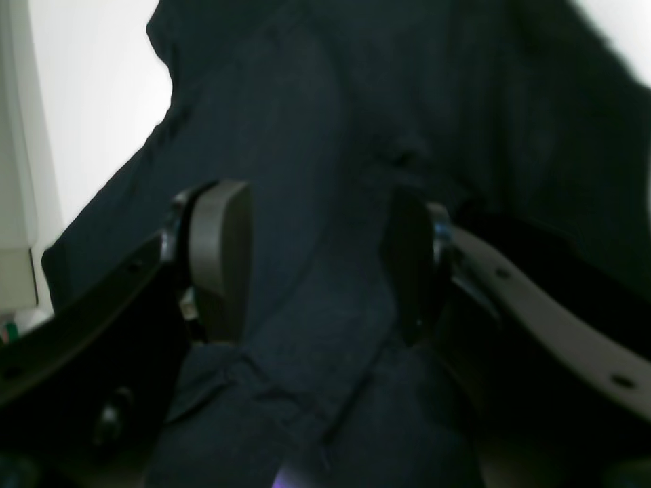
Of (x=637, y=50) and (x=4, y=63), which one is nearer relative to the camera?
(x=637, y=50)

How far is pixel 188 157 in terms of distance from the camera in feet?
1.009

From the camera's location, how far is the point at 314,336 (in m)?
0.220

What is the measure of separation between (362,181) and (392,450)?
14.4cm

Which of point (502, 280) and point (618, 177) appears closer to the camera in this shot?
point (502, 280)

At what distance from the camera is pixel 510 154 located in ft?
0.522

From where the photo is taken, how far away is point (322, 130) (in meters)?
0.217

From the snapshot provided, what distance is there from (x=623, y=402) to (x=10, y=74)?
88.3 cm

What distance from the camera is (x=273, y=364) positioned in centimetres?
24.0

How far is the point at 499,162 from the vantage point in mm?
162

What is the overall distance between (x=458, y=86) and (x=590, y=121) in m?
0.054

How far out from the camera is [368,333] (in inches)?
7.77

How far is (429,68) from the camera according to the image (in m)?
0.177

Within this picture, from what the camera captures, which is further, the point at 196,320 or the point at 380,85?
the point at 380,85

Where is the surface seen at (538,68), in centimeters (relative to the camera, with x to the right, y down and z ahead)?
(8.6, -7.2, 15.3)

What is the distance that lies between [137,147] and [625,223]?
0.389 m

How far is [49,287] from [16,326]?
250mm

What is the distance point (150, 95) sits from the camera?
1.149ft

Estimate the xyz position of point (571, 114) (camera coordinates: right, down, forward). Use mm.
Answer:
(96, -51, 148)

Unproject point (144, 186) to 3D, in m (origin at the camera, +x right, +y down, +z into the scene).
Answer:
(-0.175, -0.056, 0.354)

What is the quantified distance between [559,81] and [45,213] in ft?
2.243

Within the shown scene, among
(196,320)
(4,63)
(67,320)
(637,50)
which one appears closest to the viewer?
(67,320)

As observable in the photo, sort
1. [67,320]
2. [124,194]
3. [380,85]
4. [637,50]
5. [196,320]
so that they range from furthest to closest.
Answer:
[124,194], [380,85], [637,50], [196,320], [67,320]
